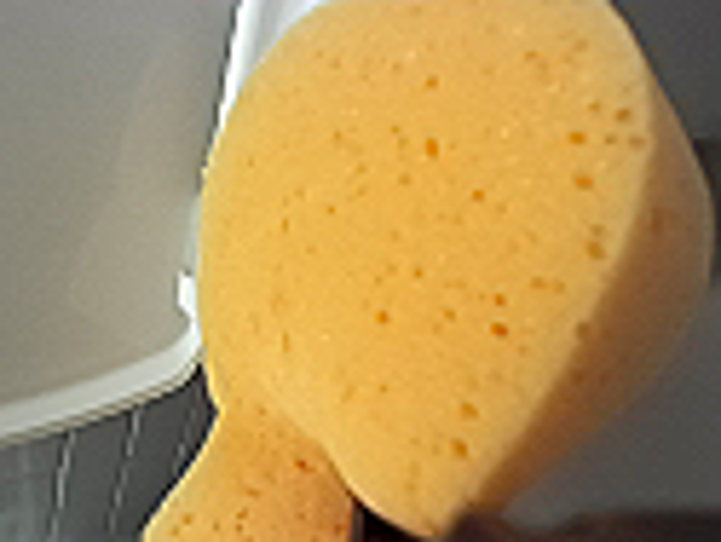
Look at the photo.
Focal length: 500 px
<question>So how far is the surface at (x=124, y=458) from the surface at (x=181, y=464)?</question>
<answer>9.6cm</answer>
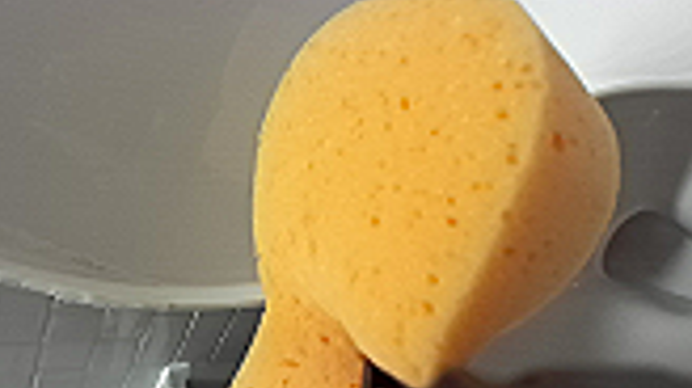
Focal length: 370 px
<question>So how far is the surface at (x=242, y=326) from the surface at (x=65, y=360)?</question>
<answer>32.8cm</answer>
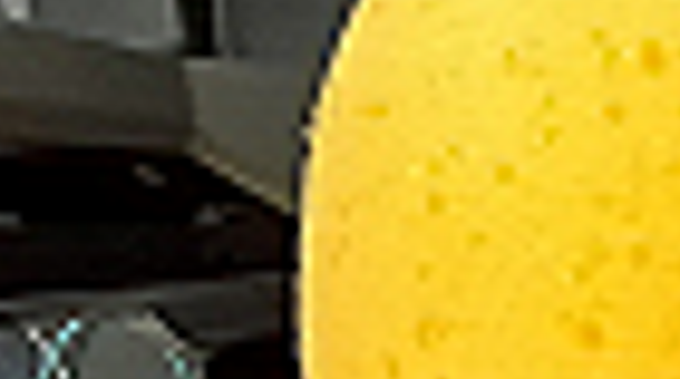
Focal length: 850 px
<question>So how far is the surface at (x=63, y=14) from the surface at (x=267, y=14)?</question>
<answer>15.4cm</answer>
